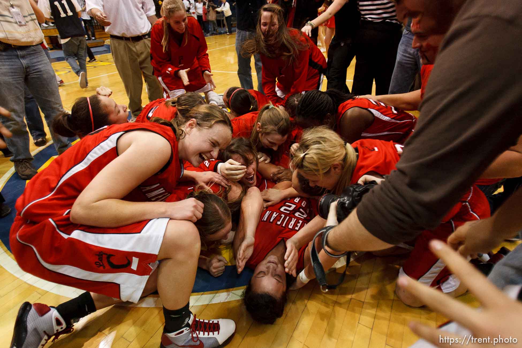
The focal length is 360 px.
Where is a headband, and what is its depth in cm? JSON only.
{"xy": [91, 113], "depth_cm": 156.1}
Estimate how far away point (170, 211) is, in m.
1.142
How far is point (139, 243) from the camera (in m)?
1.072
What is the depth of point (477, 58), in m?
0.591
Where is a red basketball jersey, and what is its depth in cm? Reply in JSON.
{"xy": [84, 169], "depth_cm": 113.8}
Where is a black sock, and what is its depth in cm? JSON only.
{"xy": [76, 307], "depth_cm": 127.8}
